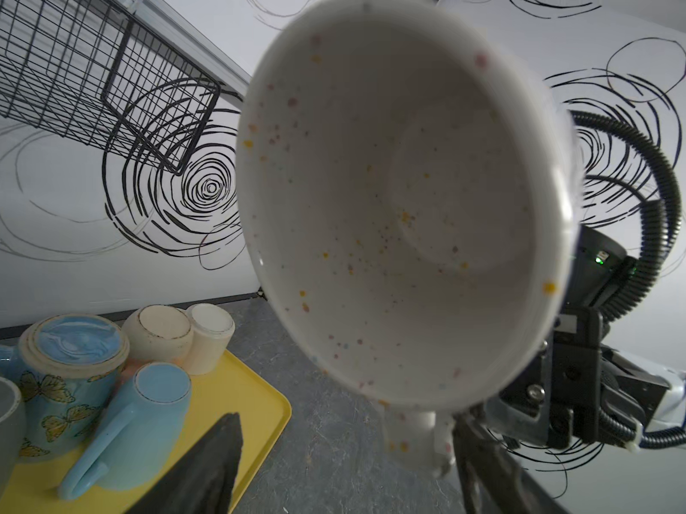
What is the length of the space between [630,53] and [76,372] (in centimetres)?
97.5

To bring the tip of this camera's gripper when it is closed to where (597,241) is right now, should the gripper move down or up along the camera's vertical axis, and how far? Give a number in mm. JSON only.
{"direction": "up", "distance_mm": 62}

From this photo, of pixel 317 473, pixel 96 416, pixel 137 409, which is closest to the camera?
pixel 137 409

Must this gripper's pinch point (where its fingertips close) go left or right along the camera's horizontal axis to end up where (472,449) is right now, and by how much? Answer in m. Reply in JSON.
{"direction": "right", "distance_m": 0.035}

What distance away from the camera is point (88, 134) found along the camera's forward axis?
0.363 metres

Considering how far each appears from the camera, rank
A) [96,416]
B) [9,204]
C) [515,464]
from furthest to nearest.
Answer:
[9,204] > [96,416] > [515,464]

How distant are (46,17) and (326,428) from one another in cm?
62.4

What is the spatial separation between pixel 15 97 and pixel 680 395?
645 mm

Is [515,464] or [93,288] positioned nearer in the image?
[515,464]

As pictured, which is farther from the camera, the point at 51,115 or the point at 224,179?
the point at 224,179

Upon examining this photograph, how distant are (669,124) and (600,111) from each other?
109mm

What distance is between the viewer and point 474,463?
76 mm

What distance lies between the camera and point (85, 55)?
30.0 centimetres

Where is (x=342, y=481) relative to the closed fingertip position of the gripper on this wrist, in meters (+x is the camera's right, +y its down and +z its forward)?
(-0.001, 0.293, 0.375)

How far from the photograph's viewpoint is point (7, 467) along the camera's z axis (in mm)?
238

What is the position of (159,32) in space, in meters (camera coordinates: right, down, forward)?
(-0.205, -0.235, 0.329)

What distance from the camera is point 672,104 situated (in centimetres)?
53.1

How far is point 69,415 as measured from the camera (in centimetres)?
28.0

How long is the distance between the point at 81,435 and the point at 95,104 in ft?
1.144

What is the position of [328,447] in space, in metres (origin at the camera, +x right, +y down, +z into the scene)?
(-0.026, 0.319, 0.510)

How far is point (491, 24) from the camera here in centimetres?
66.2

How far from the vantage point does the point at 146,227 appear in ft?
1.603

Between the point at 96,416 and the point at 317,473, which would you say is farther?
the point at 317,473

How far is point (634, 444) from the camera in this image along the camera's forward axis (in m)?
0.175

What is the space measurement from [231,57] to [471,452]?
516 millimetres

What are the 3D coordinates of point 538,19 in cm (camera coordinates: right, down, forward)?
(42.2, -48.0, 62.3)

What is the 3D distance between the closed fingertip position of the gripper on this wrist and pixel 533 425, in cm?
10.8
